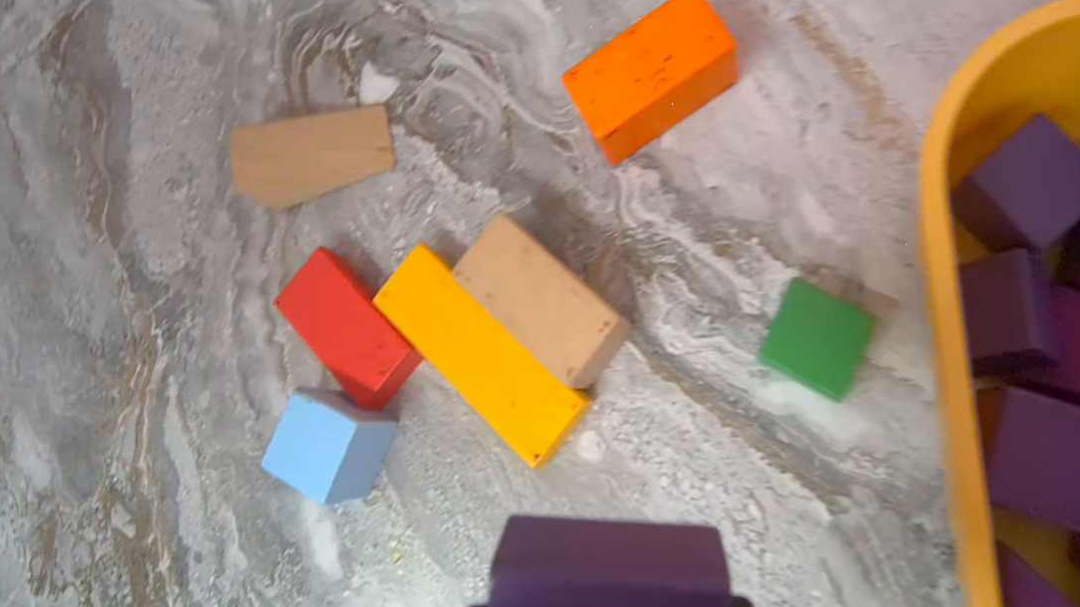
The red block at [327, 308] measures 3 centimetres across.
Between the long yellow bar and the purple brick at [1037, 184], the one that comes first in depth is the purple brick.
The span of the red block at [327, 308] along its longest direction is 6 centimetres.
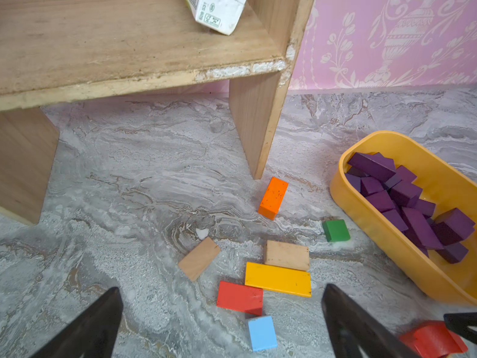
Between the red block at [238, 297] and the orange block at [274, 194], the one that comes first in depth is the red block.
